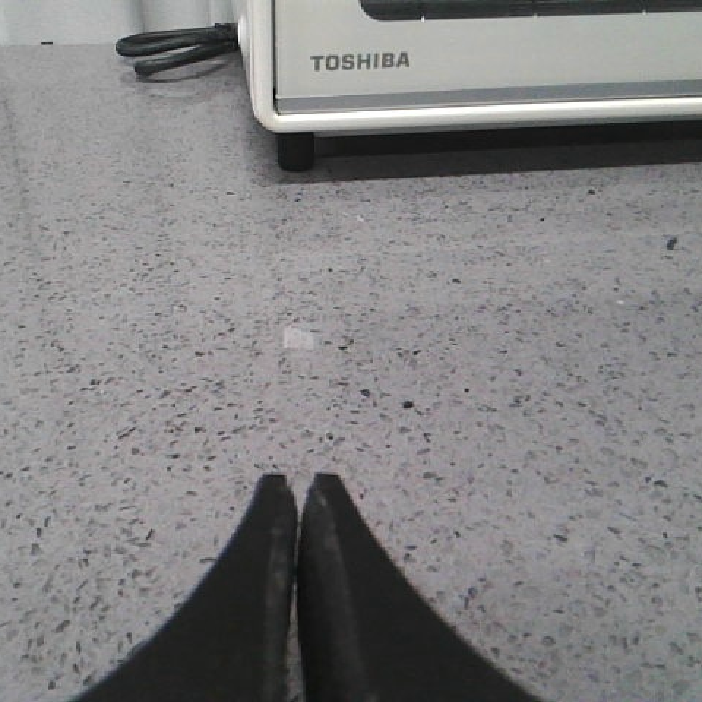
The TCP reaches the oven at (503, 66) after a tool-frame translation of 4 inches to the right, 3 inches up and 9 inches forward.
